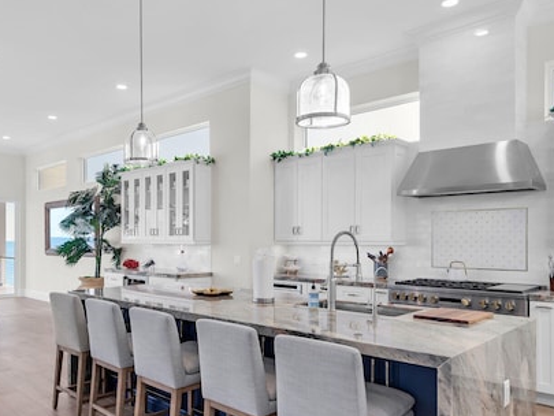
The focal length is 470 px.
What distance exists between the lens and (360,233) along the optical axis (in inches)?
205

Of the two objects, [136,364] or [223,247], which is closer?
[136,364]

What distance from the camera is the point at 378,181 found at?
514cm

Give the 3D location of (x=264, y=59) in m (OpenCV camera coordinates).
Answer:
(-0.16, -1.68, 5.56)

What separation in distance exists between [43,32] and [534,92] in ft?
15.4

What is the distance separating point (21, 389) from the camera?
3.94m

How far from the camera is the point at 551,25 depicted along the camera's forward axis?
465 centimetres

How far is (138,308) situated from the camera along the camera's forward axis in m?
2.68

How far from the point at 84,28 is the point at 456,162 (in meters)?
3.77

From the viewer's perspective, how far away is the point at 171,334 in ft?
8.32

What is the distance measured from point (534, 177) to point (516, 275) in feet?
3.07

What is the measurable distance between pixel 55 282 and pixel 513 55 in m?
8.44

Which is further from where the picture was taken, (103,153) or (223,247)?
(103,153)

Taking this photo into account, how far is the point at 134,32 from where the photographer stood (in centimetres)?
476

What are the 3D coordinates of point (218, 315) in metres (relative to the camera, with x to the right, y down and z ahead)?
(-0.33, 0.59, 2.55)

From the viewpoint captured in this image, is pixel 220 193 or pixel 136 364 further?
pixel 220 193

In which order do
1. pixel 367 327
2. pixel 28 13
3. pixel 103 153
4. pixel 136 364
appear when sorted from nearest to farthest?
pixel 367 327
pixel 136 364
pixel 28 13
pixel 103 153

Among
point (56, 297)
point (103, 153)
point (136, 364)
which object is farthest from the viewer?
point (103, 153)

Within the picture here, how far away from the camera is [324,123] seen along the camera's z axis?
2.82 m

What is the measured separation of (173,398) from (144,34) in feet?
12.2

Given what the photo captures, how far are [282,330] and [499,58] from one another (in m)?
3.59

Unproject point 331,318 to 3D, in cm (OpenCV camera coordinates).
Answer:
(29, 60, 259)

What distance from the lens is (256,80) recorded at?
233 inches
